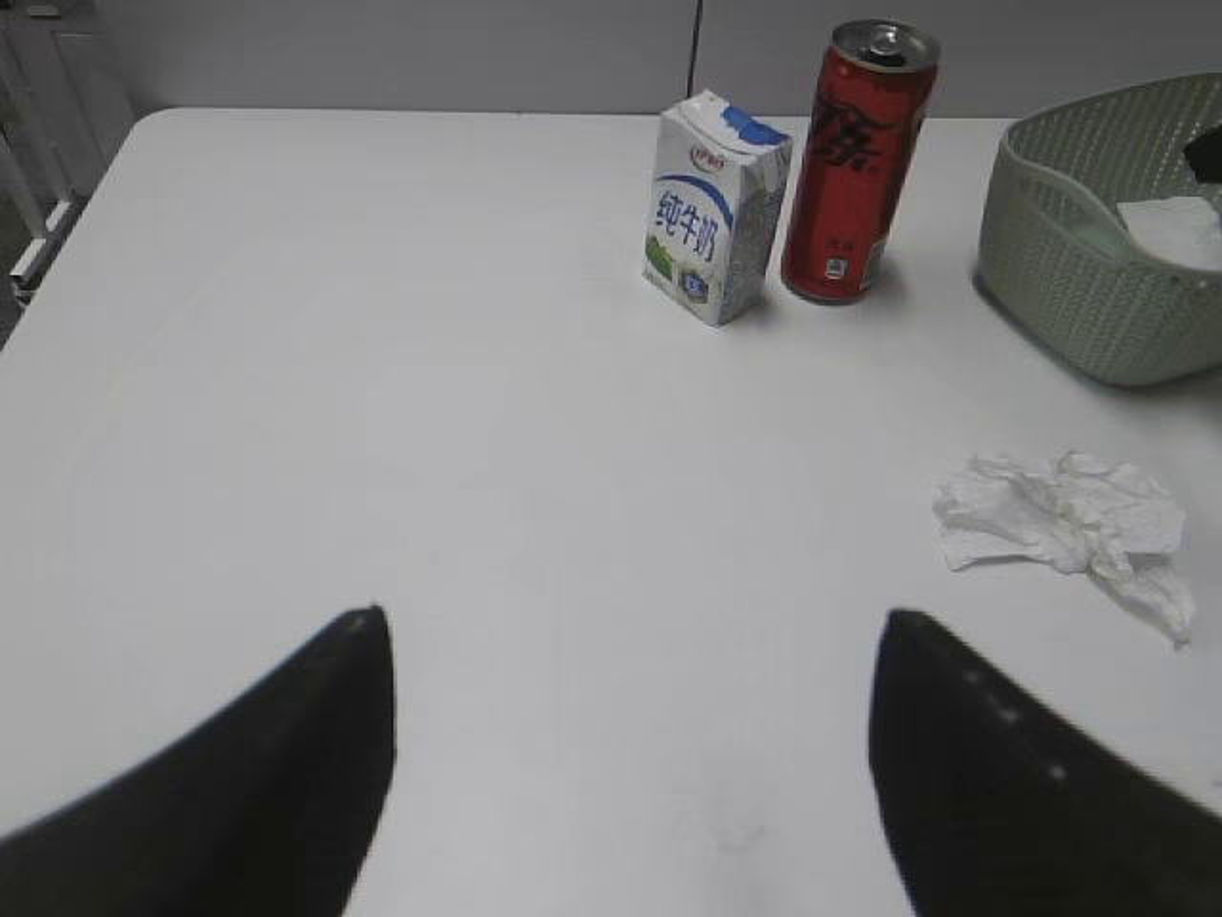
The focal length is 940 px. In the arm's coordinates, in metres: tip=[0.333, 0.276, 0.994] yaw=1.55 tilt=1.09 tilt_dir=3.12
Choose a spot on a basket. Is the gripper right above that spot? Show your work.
Basket: pixel (1131, 316)
Going straight down, the gripper lands: below the image
Offset right in the image ≈ 0.246 m
Offset up in the image ≈ 0.286 m
Image right, in the arm's axes = (cos(yaw), sin(yaw)) = (cos(1.55), sin(1.55)) = (0.021, 1.000)
Image up, in the arm's axes = (-sin(yaw), cos(yaw)) = (-1.000, 0.021)
Move = offset right × image right + offset up × image up = 0.246 × (0.021, 1.000) + 0.286 × (-1.000, 0.021) = (-0.281, 0.252) m
New position = tip + move = (0.333, 0.276) + (-0.281, 0.252) = (0.052, 0.528) m
Length of the move = √((-0.281)² + 0.252²) = 0.377 m
Lined up (within 0.02 m)? 0.377 ≥ 0.02, so no
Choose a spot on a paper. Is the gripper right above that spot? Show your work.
Paper: pixel (1075, 514)
Going straight down, the gripper lands: below the image
Offset right in the image ≈ 0.204 m
Offset up in the image ≈ 0.195 m
Image right, in the arm's axes = (cos(yaw), sin(yaw)) = (cos(1.55), sin(1.55)) = (0.021, 1.000)
Image up, in the arm's axes = (-sin(yaw), cos(yaw)) = (-1.000, 0.021)
Move = offset right × image right + offset up × image up = 0.204 × (0.021, 1.000) + 0.195 × (-1.000, 0.021) = (-0.191, 0.208) m
New position = tip + move = (0.333, 0.276) + (-0.191, 0.208) = (0.142, 0.484) m
Length of the move = √((-0.191)² + 0.208²) = 0.282 m
Lined up (within 0.02 m)? 0.282 ≥ 0.02, so no
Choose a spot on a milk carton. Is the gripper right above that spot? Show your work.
Milk carton: pixel (722, 163)
Going straight down, the gripper lands: below the image
Offset right in the image ≈ 0.049 m
Offset up in the image ≈ 0.333 m
Image right, in the arm's axes = (cos(yaw), sin(yaw)) = (cos(1.55), sin(1.55)) = (0.021, 1.000)
Image up, in the arm's axes = (-sin(yaw), cos(yaw)) = (-1.000, 0.021)
Move = offset right × image right + offset up × image up = 0.049 × (0.021, 1.000) + 0.333 × (-1.000, 0.021) = (-0.332, 0.056) m
New position = tip + move = (0.333, 0.276) + (-0.332, 0.056) = (0.001, 0.332) m
Length of the move = √((-0.332)² + 0.056²) = 0.337 m
Lined up (within 0.02 m)? 0.337 ≥ 0.02, so no
